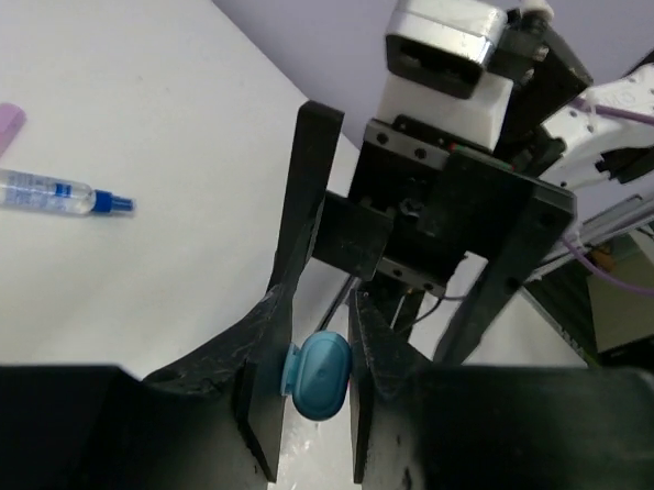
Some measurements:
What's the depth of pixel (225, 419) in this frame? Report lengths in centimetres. Estimated at 6.4 cm.
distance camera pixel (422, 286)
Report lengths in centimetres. That's 26.2 cm.
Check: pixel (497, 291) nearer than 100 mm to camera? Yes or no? No.
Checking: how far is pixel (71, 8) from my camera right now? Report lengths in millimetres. Estimated at 584 mm.
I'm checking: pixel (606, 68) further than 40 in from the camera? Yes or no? No.
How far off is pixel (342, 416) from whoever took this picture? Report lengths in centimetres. I'd say 50.5 cm.
